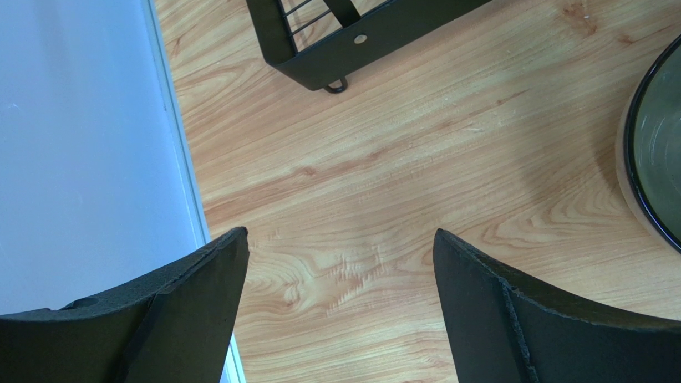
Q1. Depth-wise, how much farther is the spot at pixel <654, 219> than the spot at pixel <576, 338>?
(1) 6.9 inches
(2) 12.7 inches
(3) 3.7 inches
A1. 3

